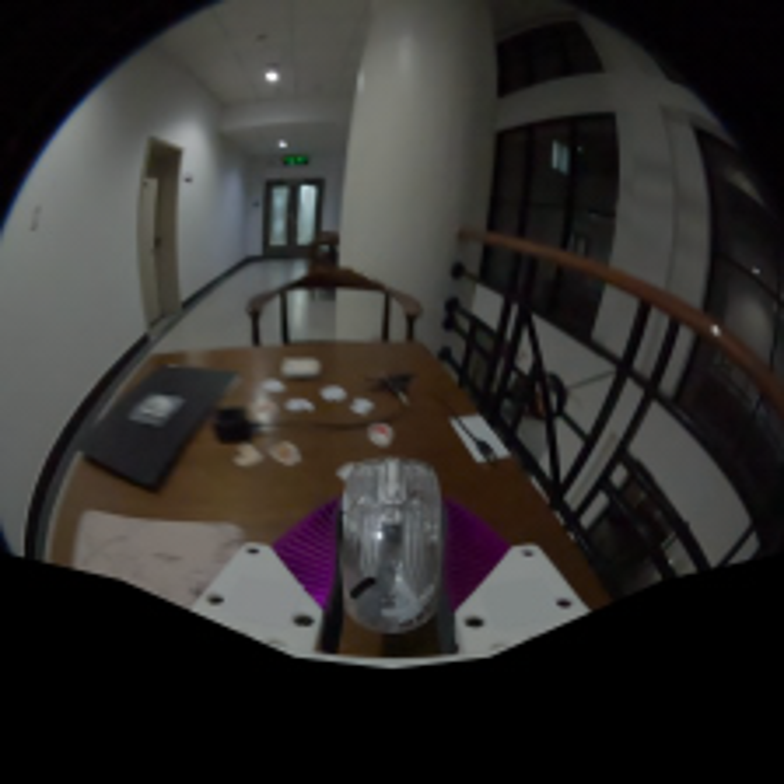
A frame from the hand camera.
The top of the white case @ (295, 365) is 0.7 inches above the table.
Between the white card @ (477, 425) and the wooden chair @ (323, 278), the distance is 42.4 inches.
